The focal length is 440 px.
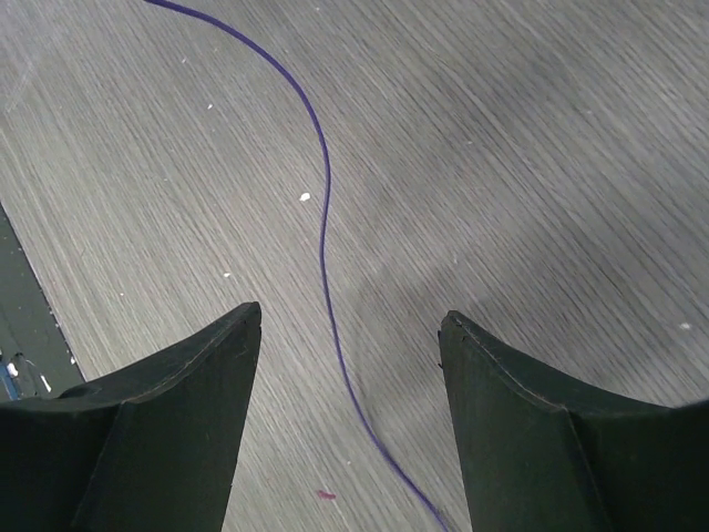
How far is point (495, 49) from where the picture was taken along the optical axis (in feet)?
0.624

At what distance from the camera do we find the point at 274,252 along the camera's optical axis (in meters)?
0.227

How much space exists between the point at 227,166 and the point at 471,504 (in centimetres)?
19.9

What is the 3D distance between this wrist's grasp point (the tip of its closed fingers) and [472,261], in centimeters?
7.3

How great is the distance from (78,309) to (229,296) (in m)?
0.117

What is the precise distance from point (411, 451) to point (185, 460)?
5.44 inches

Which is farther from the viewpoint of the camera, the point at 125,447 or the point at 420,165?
the point at 420,165

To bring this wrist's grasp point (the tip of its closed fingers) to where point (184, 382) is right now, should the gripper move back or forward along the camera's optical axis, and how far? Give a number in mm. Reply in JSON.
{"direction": "back", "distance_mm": 64}

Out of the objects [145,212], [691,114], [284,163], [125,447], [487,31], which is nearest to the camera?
[125,447]

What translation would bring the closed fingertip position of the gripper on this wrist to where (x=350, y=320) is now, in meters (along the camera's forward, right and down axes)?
(0.063, 0.000, 0.009)

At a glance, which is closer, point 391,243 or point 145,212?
point 391,243

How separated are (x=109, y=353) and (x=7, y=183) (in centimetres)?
14.7

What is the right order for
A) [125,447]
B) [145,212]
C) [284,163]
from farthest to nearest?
[145,212] > [284,163] > [125,447]

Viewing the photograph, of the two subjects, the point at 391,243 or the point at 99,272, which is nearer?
the point at 391,243

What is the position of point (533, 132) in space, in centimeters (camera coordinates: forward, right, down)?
(18.5, 7.6, -5.7)

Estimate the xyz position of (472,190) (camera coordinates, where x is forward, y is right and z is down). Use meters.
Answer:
(0.193, 0.052, -0.034)

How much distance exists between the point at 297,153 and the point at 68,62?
18.4 centimetres

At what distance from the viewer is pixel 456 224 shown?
196 mm

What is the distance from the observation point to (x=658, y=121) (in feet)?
0.556

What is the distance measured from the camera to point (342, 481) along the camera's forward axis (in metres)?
0.214

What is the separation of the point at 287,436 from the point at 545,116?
195 millimetres

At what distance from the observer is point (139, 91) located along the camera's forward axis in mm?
259

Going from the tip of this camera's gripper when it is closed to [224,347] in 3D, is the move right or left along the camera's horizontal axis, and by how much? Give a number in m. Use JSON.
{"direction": "left", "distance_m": 0.031}

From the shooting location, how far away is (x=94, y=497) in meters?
0.061

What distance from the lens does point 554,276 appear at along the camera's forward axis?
182 millimetres

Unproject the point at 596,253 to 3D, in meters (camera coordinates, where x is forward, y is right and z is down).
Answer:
(0.177, 0.098, -0.005)

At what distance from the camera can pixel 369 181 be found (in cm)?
21.0
